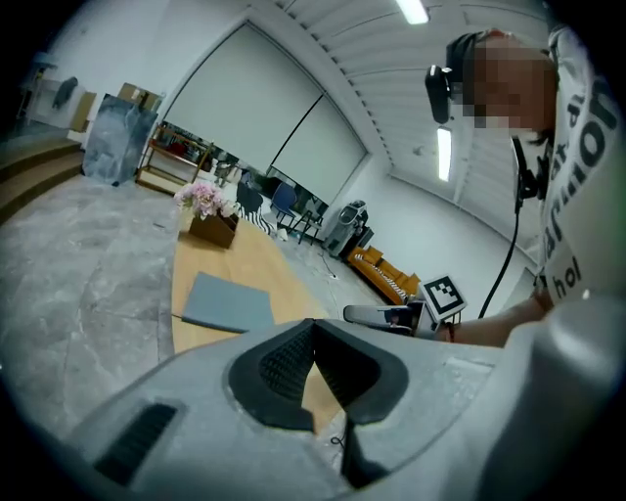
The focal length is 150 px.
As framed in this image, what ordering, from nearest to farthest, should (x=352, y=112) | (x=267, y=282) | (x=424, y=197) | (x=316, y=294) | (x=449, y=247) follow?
(x=267, y=282) → (x=316, y=294) → (x=352, y=112) → (x=449, y=247) → (x=424, y=197)

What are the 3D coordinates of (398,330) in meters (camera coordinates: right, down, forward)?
(0.126, 0.124, 0.181)

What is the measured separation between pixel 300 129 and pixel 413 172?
2947mm

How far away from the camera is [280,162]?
2.324 meters

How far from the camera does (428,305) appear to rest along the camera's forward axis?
0.553 ft

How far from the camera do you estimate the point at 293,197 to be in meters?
2.660

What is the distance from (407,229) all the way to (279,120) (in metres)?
3.521

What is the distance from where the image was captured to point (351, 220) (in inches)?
126.54

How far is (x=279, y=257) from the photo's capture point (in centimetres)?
72.7

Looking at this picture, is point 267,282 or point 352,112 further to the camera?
point 352,112

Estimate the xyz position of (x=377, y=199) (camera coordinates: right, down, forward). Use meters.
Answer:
(1.815, -1.319, 3.850)

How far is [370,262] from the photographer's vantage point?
10.860 feet

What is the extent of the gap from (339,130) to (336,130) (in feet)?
0.254

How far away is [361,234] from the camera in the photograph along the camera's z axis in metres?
3.447

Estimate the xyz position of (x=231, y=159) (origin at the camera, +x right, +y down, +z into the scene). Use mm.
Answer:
(-1226, -1311, 1864)

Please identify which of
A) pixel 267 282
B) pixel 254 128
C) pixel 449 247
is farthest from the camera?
pixel 449 247

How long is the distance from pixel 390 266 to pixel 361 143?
2977 mm

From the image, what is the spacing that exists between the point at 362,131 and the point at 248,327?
3.574 metres

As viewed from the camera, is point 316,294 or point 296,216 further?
point 296,216

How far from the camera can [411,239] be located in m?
3.134

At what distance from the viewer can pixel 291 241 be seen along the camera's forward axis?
2.625 metres

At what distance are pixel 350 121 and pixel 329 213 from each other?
207.5 cm

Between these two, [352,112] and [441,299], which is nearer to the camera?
[441,299]
